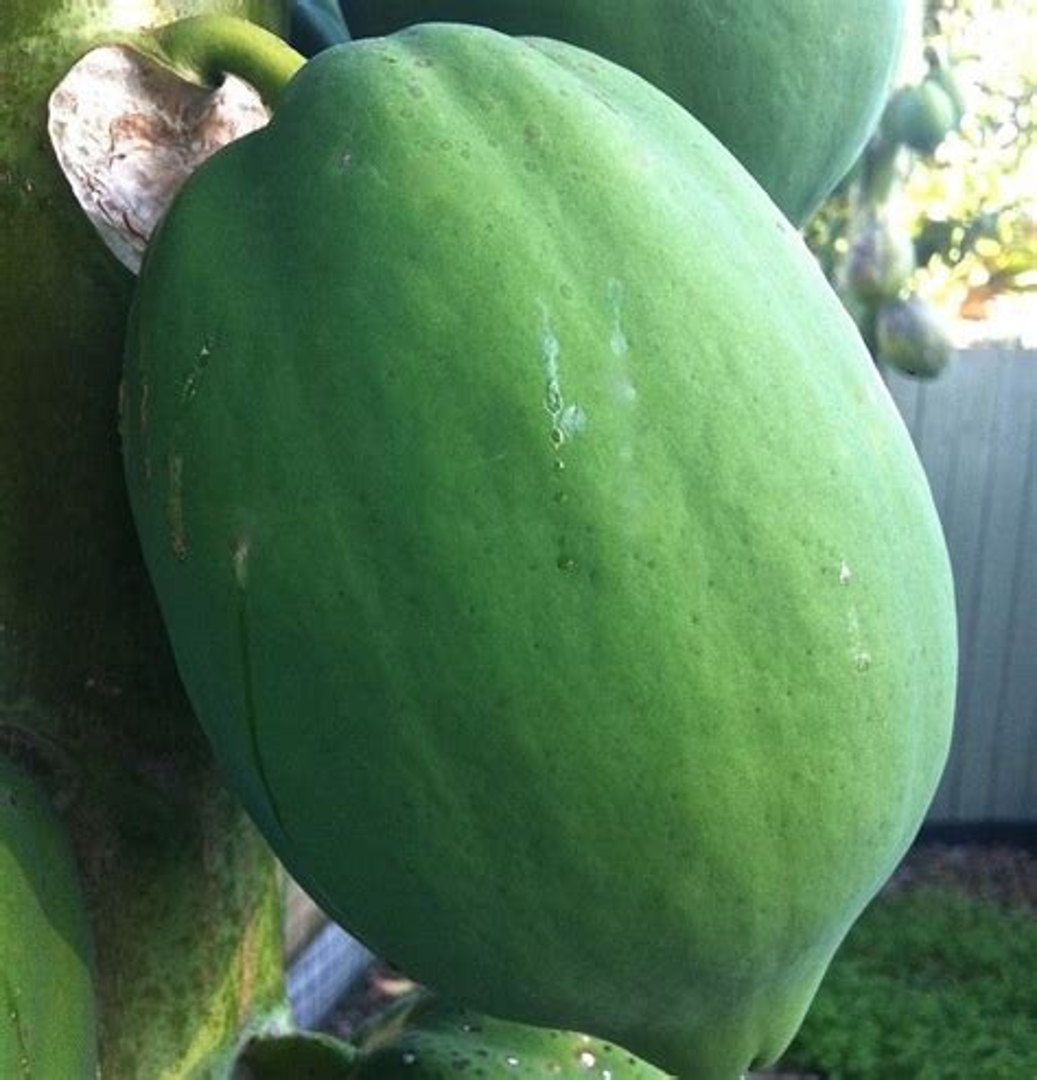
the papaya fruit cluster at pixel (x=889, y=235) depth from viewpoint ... 3.092 m
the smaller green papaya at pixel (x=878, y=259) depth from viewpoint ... 3.016 m
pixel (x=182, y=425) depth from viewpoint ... 0.984 m
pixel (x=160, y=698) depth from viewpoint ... 1.031 m
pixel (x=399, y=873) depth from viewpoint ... 0.984 m
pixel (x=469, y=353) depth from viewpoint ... 0.976 m
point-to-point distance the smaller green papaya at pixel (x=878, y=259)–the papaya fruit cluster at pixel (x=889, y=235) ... 0.087 m
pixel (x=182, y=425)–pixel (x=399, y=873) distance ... 0.186 m
